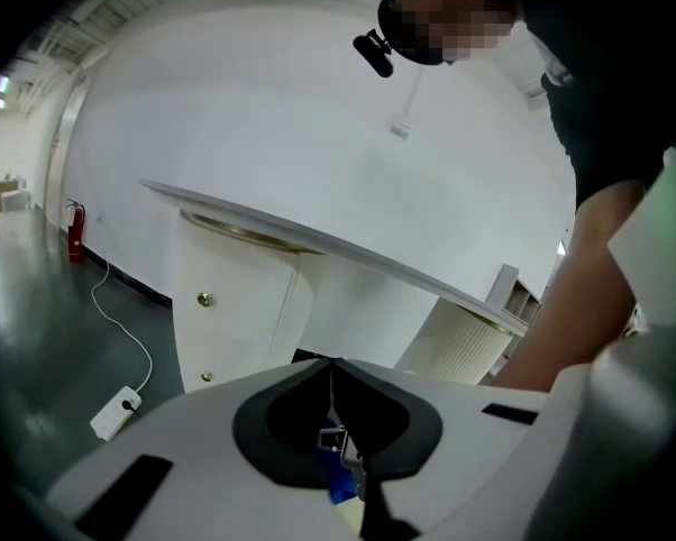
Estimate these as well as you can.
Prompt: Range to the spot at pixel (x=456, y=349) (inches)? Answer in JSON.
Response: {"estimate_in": 16.5}

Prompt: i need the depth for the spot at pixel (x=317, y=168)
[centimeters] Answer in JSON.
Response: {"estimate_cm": 67.0}

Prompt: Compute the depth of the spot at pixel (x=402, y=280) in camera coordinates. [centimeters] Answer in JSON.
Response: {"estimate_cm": 27.6}

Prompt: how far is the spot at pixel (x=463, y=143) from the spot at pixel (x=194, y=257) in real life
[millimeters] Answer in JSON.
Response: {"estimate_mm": 1224}

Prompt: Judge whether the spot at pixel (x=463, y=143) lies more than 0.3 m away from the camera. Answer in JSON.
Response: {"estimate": true}

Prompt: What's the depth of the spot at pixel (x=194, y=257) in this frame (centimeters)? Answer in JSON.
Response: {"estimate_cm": 22.9}

